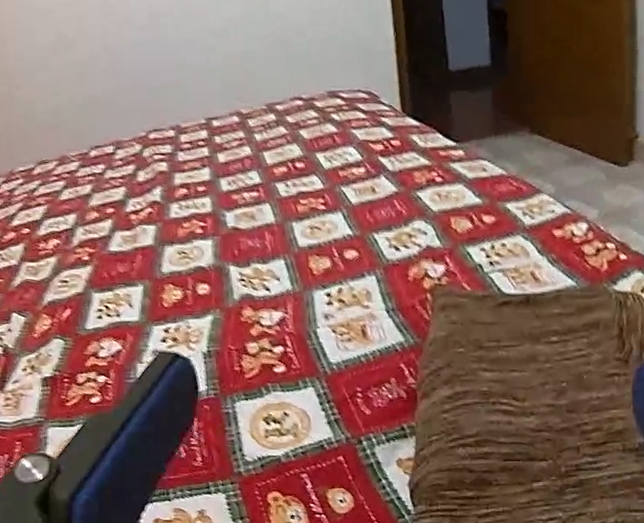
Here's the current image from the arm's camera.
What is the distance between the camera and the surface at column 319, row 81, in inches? 93
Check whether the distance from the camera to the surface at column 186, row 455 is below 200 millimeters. No.
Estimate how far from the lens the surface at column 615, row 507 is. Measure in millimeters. 260
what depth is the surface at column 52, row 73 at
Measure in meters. 1.99
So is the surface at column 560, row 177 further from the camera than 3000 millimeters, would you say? No.
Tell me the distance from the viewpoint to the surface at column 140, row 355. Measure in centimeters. 54
